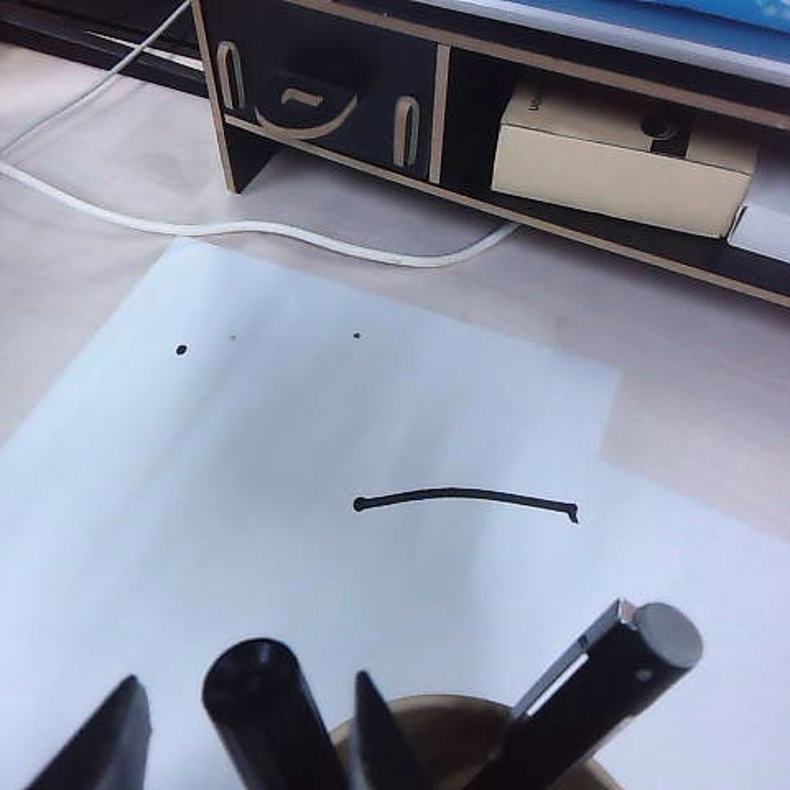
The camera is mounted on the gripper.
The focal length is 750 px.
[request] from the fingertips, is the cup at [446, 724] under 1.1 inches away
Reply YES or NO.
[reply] NO
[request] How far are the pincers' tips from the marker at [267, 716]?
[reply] 1.7 centimeters
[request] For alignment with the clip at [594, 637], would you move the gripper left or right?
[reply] right
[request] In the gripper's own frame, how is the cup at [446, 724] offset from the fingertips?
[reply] 3.3 centimeters right, then 5.3 centimeters down, then 3.2 centimeters forward
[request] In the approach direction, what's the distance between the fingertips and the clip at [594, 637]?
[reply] 2.0 centimeters
